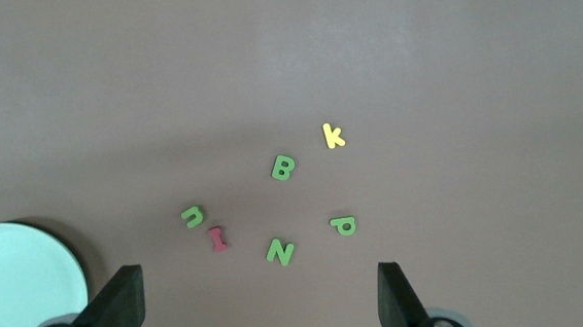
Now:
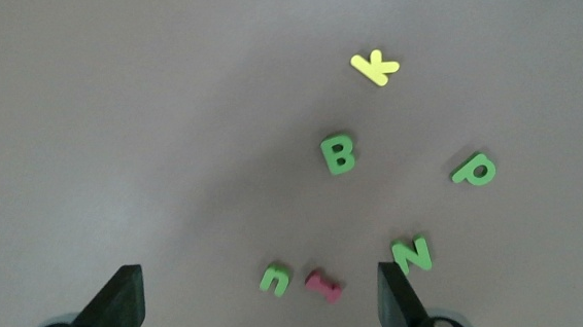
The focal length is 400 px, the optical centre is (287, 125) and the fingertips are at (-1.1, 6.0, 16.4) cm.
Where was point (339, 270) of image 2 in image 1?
[233, 235]
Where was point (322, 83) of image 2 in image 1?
[301, 126]
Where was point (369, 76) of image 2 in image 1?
[326, 139]
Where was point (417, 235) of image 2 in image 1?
[291, 242]
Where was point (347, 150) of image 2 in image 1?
[289, 169]
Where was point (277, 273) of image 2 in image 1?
[198, 212]
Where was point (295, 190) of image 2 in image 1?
[244, 171]
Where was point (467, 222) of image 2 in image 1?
[321, 252]
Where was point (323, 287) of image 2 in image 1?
[218, 239]
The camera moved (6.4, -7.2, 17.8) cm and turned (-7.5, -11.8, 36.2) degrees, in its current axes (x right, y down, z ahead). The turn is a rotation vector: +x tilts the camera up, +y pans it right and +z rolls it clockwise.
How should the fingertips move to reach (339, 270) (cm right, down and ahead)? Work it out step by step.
In image 1: (233, 235)
Lens distortion: small
With the camera's turn undone = (233, 235) rotated by (7.5, 11.8, -36.2) degrees = (369, 170)
Disparity in y = 170 - 270 = -100 px
Pixels from centre = 170 - 125 = 45 px
Depth = (focal length * move down - pixels from centre * move ahead) / disparity = (400 * (-7.2) - 45 * 17.8) / (-100) = (-2880 - 801) / (-100) = -3681 / (-100) = 36.8 cm
Right of the camera ~ 4.8 cm
Down from the camera ~ 13.5 cm
Offset = (right, down, depth) - fingertips = (4.8, 13.5, 36.8) - (-1.1, 6.0, 16.4) = (5.9, 7.5, 20.4) cm
Would closing now pinch that exact spot? no
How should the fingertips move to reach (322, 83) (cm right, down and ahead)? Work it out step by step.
In image 1: (301, 126)
Lens distortion: small
With the camera's turn undone = (301, 126) rotated by (7.5, 11.8, -36.2) degrees = (362, 41)
Disparity in y = 41 - 83 = -42 px
Pixels from centre = 41 - 125 = -84 px
Depth = (focal length * move down - pixels from centre * move ahead) / disparity = (400 * (-7.2) - (-84) * 17.8) / (-42) = (-2880 - (-1495.2)) / (-42) = -1384.8 / (-42) = 33.0 cm
Right of the camera = (x - centre x) * depth / focal length = (322 - 287) * 33.0 / 400 = 2.9 cm
Down from the camera = (y - centre y) * depth / focal length = (83 - 125) * 33.0 / 400 = -3.5 cm
Offset = (right, down, depth) - fingertips = (2.9, -3.5, 33.0) - (-1.1, 6.0, 16.4) = (4.0, -9.5, 16.6) cm
Would closing now pinch that exact spot? no
